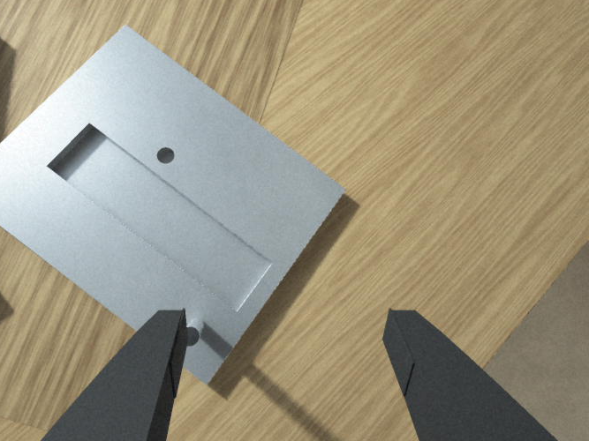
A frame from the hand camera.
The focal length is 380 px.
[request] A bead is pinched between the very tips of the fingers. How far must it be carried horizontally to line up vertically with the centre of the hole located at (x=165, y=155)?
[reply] 11.9 centimetres
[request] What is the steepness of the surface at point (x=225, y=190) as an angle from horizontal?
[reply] 0 degrees
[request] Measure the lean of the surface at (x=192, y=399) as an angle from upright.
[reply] 90 degrees
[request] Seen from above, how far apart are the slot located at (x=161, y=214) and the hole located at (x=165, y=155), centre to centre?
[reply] 4.2 centimetres
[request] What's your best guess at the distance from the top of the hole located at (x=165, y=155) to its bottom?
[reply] 0.8 centimetres
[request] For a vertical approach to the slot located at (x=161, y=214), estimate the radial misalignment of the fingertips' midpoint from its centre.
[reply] 8.6 centimetres
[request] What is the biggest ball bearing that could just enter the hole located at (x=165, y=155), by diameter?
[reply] 1.2 centimetres
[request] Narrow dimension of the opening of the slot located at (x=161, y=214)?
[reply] 4.0 centimetres
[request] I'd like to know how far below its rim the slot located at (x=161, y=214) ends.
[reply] 0.8 centimetres
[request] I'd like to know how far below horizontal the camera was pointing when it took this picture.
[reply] 75 degrees
